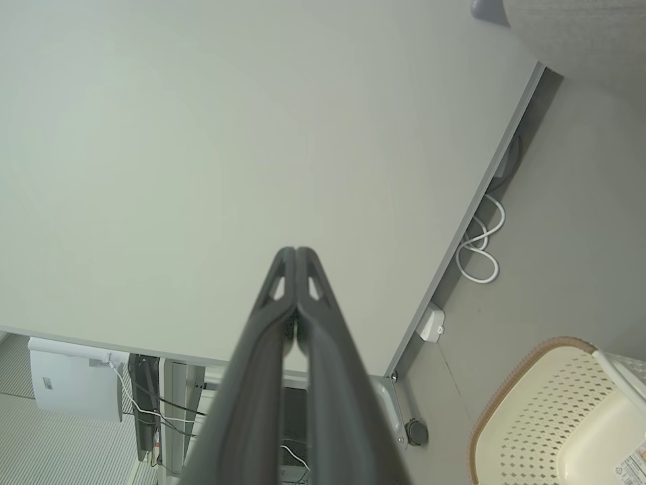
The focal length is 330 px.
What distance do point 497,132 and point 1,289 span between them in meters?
1.210

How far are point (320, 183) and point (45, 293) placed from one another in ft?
2.442

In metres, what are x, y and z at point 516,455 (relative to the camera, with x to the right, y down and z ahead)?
(0.294, 0.324, 0.507)

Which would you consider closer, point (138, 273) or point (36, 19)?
point (36, 19)

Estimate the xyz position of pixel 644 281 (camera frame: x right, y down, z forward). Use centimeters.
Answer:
(44.3, 5.4, 46.3)

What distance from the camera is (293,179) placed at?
679 mm

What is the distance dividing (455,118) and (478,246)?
327mm

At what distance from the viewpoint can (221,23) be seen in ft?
1.739

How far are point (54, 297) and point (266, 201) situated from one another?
611mm

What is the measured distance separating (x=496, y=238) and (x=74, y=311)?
1.058 m

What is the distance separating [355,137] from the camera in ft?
2.128

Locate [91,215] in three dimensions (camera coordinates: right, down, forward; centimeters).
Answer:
(-50.7, -6.0, 67.5)

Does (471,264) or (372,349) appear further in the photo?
(372,349)

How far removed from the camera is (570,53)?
0.930 feet

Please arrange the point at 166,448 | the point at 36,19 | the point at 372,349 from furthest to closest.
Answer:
the point at 166,448
the point at 372,349
the point at 36,19

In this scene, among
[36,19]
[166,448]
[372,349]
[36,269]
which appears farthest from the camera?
[166,448]

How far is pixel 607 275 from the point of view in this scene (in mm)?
514

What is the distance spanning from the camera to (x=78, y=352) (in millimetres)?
917

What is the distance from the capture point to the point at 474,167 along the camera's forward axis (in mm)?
704

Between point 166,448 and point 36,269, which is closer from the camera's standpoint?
point 36,269

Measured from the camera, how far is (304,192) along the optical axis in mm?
697

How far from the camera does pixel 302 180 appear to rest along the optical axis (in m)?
0.682

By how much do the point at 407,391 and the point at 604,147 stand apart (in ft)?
2.619
